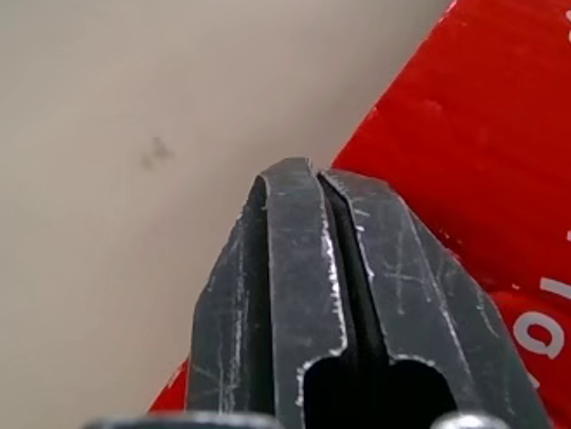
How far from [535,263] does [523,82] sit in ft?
0.104

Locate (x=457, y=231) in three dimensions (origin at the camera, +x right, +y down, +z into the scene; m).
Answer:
(0.026, 0.002, 0.105)

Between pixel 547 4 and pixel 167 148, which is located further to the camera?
pixel 167 148

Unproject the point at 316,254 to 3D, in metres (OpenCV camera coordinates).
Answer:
(0.003, 0.004, 0.072)

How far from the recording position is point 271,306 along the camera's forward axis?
66 mm

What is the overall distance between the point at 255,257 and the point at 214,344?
0.011 meters

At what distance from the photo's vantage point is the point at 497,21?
0.390 feet

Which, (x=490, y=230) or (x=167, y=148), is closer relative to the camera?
(x=490, y=230)

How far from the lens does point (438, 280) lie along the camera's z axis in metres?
0.073

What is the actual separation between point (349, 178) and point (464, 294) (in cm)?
2.9

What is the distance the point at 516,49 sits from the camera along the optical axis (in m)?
0.115

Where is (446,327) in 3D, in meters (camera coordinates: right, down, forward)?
(0.015, 0.011, 0.067)

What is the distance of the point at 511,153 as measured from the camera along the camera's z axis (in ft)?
0.351

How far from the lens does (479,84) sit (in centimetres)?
11.3

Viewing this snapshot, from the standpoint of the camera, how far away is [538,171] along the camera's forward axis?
105 mm

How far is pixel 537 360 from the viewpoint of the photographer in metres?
0.092

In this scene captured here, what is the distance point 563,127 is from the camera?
107 mm

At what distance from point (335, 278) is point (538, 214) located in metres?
0.046

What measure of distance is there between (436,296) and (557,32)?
0.067m
